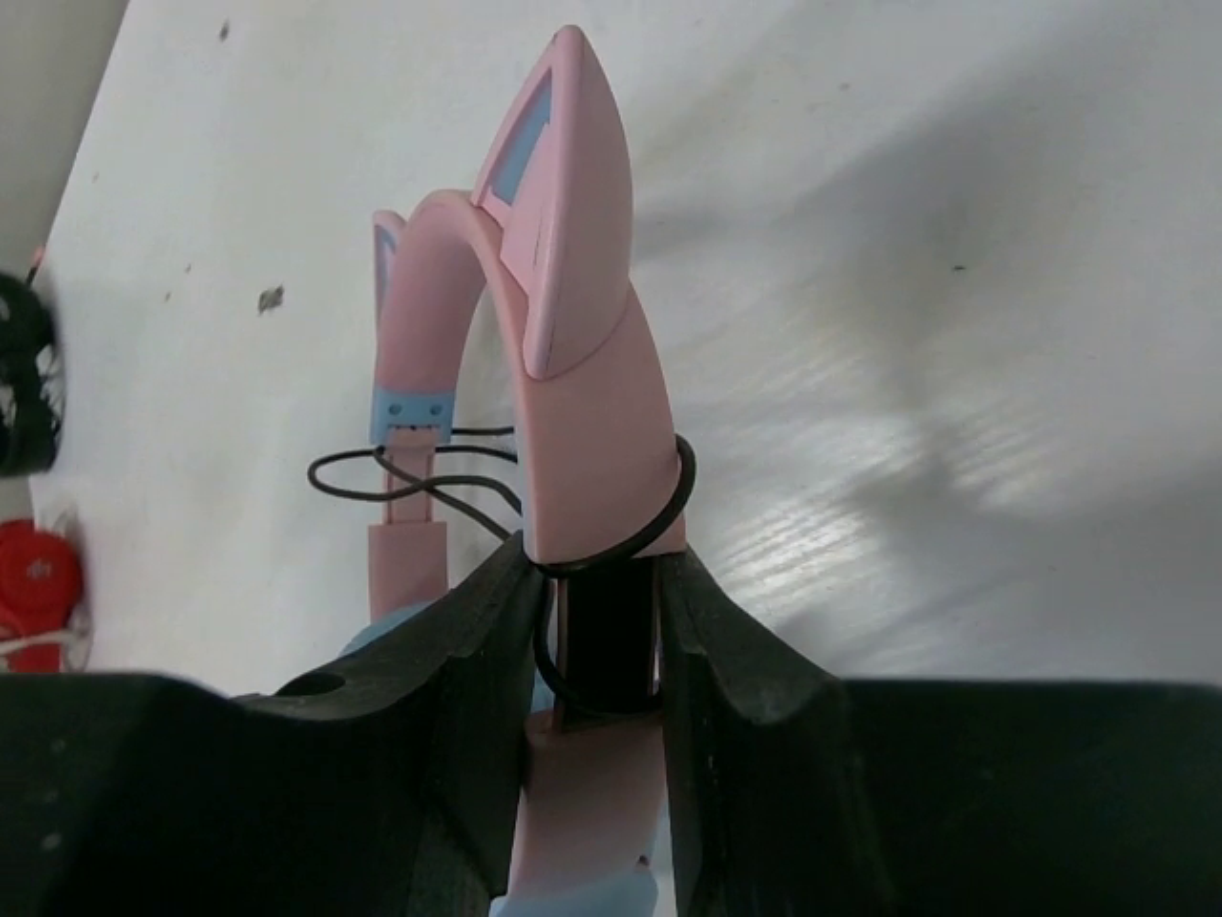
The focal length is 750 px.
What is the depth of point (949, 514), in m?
0.173
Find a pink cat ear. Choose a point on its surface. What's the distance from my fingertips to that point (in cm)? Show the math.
Where the fingertips would meet: pixel (598, 549), depth: about 14.9 cm
Pink cat ear: pixel (554, 182), depth: about 11.3 cm
Forward = object depth - fingertip depth = 11.3 - 14.9 = -3.6 cm
Right of the fingertips: about -0.5 cm
Down from the fingertips: about -6.0 cm
Straight-line distance = sqrt(forward^2 + right^2 + down^2) = sqrt((-3.6)^2 + (-0.5)^2 + (-6.0)^2) = 7.0 cm
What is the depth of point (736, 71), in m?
0.205
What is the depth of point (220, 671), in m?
0.454
